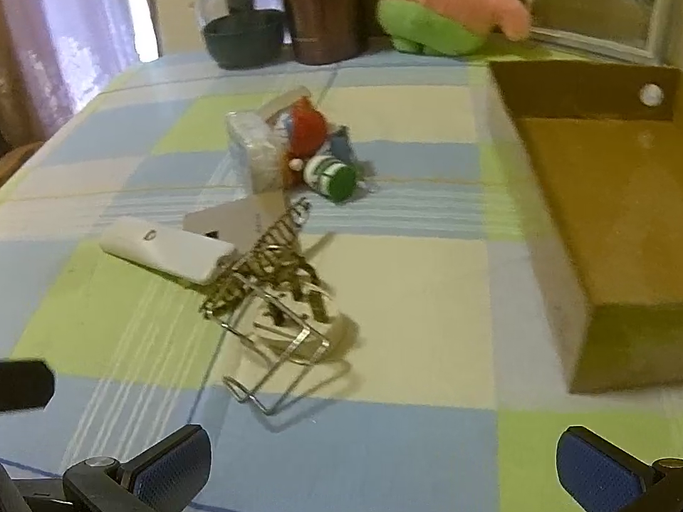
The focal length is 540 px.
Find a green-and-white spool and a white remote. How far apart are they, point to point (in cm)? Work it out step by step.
Green-and-white spool: at (332, 177), depth ≈ 40.9 cm
White remote: at (185, 255), depth ≈ 36.4 cm
Offset across the image ≈ 12.0 cm
Depth offset = 40.9 - 36.4 = 4.5 cm
Distance = sqrt(offset across the image^2 + depth offset^2) = sqrt(12.0^2 + 4.5^2) = 12.8 cm
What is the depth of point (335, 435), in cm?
27.3
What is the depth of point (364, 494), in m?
0.247
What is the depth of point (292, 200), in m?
0.432
